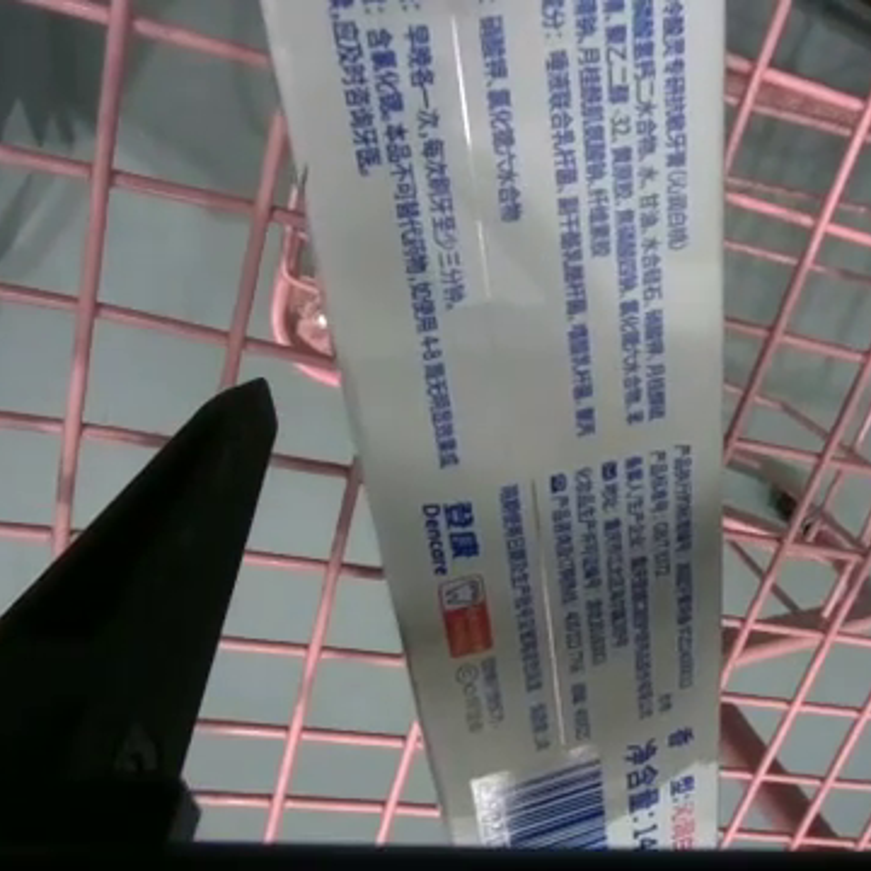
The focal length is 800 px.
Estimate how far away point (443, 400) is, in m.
0.084
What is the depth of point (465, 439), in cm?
8.6
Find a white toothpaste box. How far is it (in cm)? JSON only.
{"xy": [506, 122], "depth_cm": 7.4}
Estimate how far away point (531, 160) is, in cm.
7.6
